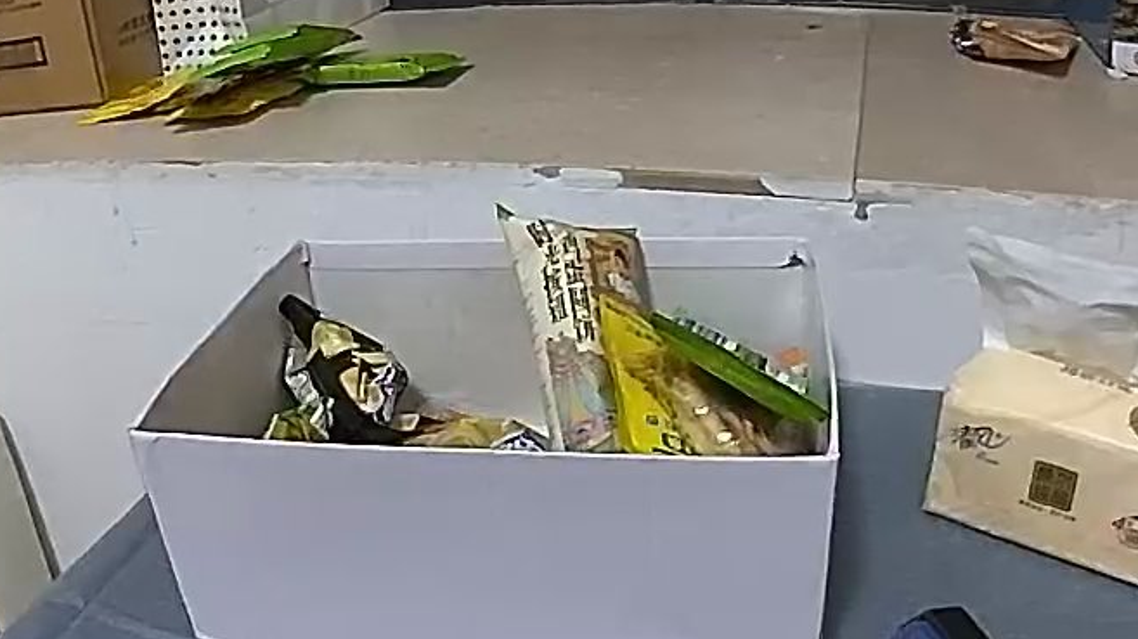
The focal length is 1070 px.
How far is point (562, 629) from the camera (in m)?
0.423
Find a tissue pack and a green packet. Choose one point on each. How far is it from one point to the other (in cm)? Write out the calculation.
Tissue pack: pixel (1078, 464), depth ~ 42.0 cm
Green packet: pixel (693, 340), depth ~ 42.0 cm
Gap across the image ~ 19.9 cm
Depth gap = 42.0 - 42.0 = 0.0 cm
Total distance = sqrt(gap across the image**2 + depth gap**2) = sqrt(19.9**2 + 0.0**2) = 19.9 cm
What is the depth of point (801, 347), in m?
0.546
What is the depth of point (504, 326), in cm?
59.4
